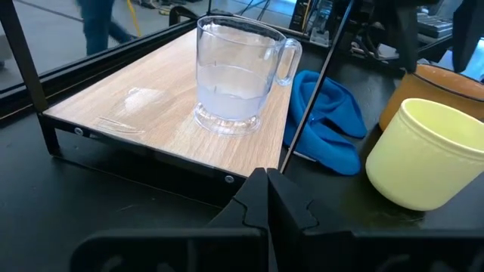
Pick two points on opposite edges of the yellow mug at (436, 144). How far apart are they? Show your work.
True size ≈ 11.2 cm
Endpoints: (399, 205), (458, 111)
Apparent size = √((458 - 399)² + (205 - 111)²) = 111 px
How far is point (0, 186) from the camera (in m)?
0.192
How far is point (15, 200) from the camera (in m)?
0.185
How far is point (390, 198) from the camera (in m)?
0.246
